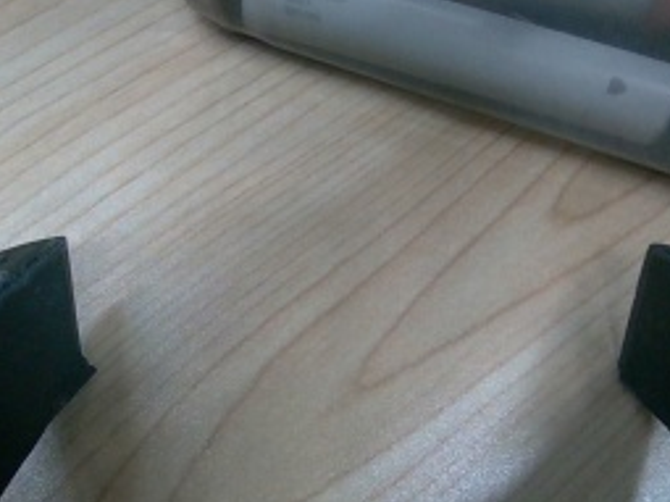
| spatial distance the spot at pixel (x=69, y=366) to the white marker @ (x=461, y=48) | 8.7 cm. |
| the white marker @ (x=461, y=48) camera range | 10.6 cm. |
| depth reading for the spot at pixel (x=111, y=290) | 10.1 cm. |
| the spot at pixel (x=332, y=298) depth value | 10.3 cm. |
| the spot at pixel (x=316, y=324) camera range | 10.1 cm. |
| sensor-to-spot at pixel (x=69, y=366) distance | 8.5 cm. |
